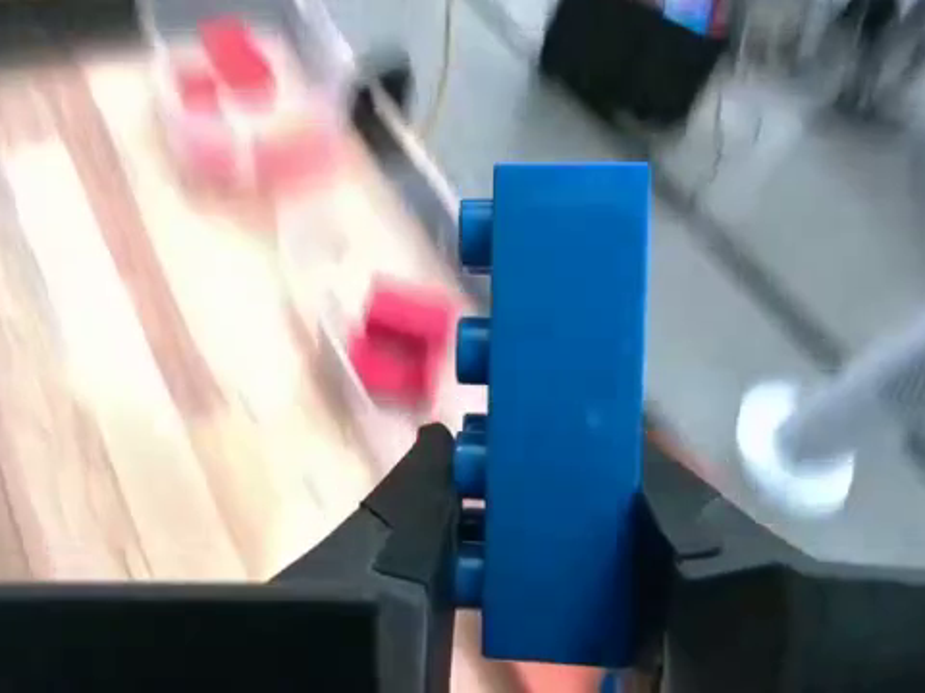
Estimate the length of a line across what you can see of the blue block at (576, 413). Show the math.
Real span ~ 1.9 cm
Edge pixels: (488, 411), (640, 416)
Span in the image = sqrt((640 - 488)**2 + (416 - 411)**2) = 152 px
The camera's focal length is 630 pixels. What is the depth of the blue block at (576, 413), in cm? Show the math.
Depth = focal length * real span / span in the image = 630 * 1.9 / 152 = 7.9 cm
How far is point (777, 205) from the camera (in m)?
2.052
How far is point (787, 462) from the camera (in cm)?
146.2
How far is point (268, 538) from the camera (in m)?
0.358
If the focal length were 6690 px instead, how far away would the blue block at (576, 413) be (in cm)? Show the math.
Depth = focal length * real span / span in the image = 6690 * 1.9 / 152 = 83.6 cm
